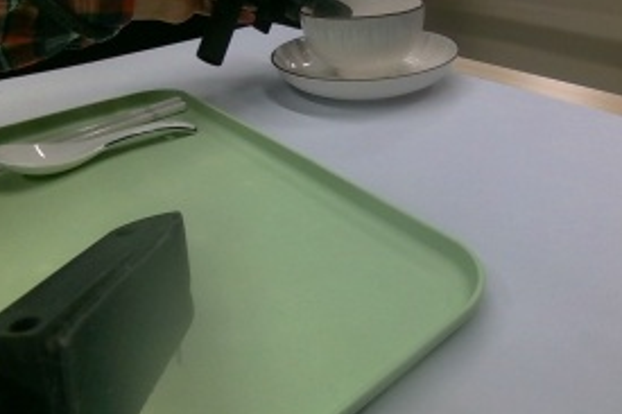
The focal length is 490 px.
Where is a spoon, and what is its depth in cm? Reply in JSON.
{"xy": [41, 157], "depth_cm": 33.7}
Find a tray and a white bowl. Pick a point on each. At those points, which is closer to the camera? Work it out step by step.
Tray: at (338, 288), depth ≈ 23.4 cm
White bowl: at (360, 44), depth ≈ 41.9 cm
Comparison: 23.4 < 41.9
Closer to the camera: tray
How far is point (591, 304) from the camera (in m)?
0.226
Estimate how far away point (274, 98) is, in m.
0.452
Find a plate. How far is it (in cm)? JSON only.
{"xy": [392, 89], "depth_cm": 41.2}
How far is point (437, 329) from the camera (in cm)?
20.0
